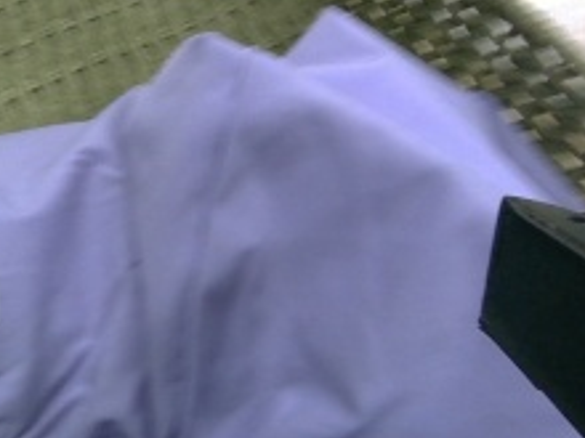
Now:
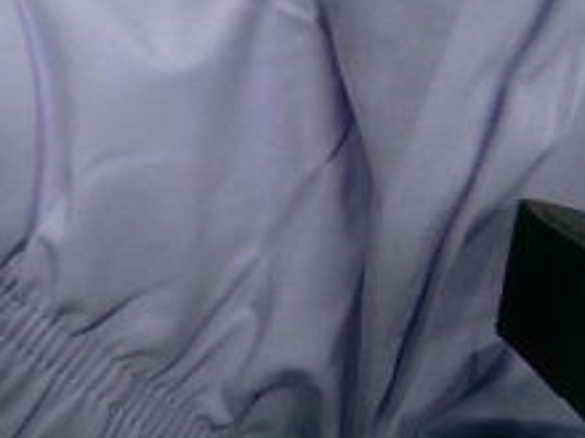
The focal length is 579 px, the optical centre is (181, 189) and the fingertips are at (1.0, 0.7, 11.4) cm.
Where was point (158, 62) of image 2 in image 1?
[12, 210]
